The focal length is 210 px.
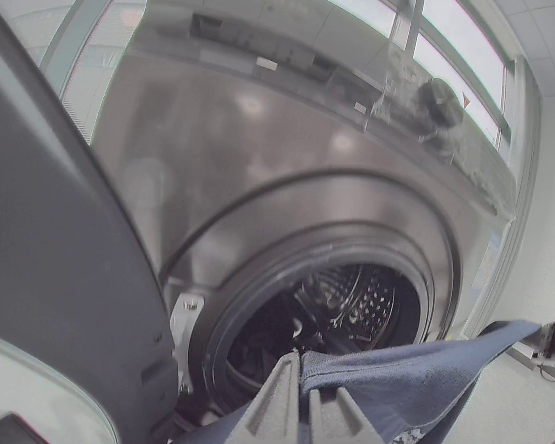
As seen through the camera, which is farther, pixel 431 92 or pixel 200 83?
pixel 431 92

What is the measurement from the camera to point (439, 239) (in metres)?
0.227

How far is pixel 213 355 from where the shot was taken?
0.620ft

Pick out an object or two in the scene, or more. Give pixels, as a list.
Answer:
- navy cloth (406, 378)

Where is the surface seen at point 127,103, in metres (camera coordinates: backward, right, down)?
(-0.135, -0.116, -0.092)

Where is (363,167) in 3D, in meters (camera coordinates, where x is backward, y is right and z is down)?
(-0.181, 0.077, -0.051)

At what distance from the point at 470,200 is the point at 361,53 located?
22.7cm

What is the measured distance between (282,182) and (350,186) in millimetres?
63

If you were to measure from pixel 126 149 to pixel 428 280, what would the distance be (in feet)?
1.155

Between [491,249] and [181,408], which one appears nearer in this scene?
[181,408]

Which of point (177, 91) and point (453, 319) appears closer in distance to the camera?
point (177, 91)

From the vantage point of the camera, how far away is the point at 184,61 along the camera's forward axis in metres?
0.137

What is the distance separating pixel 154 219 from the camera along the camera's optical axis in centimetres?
15.8

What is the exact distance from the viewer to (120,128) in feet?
0.454

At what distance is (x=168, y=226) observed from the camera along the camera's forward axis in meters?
0.161

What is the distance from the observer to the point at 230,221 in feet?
0.564

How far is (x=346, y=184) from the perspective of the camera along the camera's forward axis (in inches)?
7.30

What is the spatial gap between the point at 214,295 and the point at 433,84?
12.05 inches
